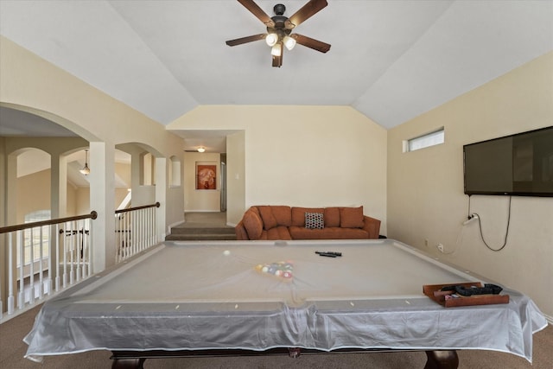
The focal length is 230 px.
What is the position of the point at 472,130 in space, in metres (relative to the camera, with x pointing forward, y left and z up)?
(2.93, -2.49, 0.69)

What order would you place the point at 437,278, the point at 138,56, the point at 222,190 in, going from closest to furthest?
1. the point at 437,278
2. the point at 138,56
3. the point at 222,190

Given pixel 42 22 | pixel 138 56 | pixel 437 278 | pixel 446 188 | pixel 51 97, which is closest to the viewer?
pixel 437 278

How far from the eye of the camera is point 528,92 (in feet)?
7.48

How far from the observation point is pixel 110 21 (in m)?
2.29

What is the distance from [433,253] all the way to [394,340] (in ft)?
10.4

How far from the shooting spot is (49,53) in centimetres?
220

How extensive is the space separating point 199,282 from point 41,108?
236cm

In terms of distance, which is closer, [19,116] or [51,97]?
[51,97]

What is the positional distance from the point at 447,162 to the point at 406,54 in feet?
5.33

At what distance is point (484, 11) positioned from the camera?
6.86ft

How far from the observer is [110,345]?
104cm

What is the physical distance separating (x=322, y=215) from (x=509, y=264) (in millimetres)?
2660

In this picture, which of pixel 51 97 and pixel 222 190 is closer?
pixel 51 97

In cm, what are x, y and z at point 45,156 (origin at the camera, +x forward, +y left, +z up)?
(655, 657, 79)

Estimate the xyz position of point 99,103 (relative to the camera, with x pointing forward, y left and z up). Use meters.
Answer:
(2.98, 2.29, 1.05)

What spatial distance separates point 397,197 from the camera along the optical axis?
462cm

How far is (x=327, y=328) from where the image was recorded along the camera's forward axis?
105 cm

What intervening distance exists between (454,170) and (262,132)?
11.2 ft

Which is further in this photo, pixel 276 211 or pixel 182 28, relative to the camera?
pixel 276 211

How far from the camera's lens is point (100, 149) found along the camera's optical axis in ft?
10.1

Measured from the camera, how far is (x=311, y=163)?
500 centimetres

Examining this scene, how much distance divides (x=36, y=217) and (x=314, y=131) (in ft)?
29.7
